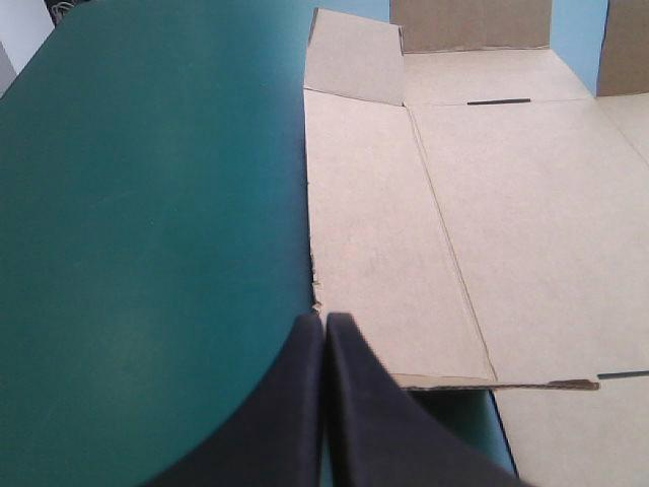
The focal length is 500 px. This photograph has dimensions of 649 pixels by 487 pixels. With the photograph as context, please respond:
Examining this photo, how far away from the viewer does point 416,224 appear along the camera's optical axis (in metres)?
0.37

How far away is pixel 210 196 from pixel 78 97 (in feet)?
0.73

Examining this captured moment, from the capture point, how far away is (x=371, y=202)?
393 mm

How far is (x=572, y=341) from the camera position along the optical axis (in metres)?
0.30

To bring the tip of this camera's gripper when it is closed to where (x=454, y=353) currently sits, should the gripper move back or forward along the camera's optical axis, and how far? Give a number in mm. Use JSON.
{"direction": "forward", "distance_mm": 177}

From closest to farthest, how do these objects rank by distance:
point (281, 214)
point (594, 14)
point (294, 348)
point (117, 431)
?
1. point (294, 348)
2. point (117, 431)
3. point (281, 214)
4. point (594, 14)

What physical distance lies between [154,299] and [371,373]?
27.4 centimetres

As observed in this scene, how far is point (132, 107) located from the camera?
50.5 centimetres

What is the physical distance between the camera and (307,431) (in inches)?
2.79

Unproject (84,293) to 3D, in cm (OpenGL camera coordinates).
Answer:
(-15.8, -5.0, -33.9)

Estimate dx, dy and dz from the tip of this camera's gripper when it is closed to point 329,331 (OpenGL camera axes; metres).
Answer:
(0.000, 0.008, 0.015)

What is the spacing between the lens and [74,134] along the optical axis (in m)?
0.47

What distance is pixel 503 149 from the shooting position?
0.44m

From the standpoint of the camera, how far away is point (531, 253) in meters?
0.35

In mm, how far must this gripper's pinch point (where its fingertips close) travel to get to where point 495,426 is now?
189

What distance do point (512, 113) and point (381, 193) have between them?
0.17 meters

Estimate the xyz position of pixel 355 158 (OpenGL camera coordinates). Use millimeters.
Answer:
(30, 52, -434)

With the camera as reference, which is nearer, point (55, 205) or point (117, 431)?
point (117, 431)

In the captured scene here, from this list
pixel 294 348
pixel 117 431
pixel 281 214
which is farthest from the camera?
pixel 281 214

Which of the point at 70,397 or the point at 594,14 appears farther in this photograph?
the point at 594,14

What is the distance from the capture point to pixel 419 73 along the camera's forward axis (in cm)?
53.6

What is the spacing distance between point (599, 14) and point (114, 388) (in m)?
0.67

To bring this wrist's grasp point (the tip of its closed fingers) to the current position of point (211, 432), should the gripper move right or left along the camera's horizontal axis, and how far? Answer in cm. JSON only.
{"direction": "left", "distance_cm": 6.0}

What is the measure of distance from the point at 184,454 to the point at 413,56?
0.46 m

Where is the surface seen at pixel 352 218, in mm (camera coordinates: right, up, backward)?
(24, 0, -380)

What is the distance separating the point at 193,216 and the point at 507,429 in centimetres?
25.8

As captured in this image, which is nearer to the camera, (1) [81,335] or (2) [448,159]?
(1) [81,335]
